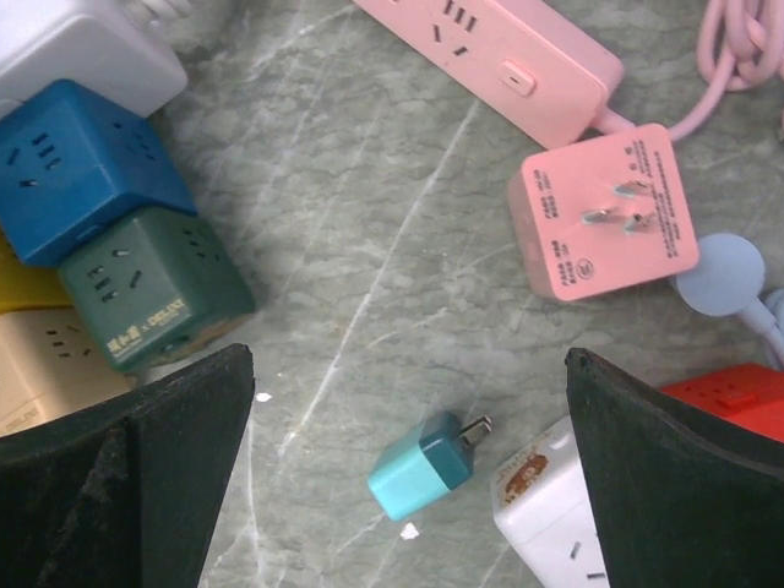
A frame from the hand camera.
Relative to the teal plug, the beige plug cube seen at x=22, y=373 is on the left in the image.
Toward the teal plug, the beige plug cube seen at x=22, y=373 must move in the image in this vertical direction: down.
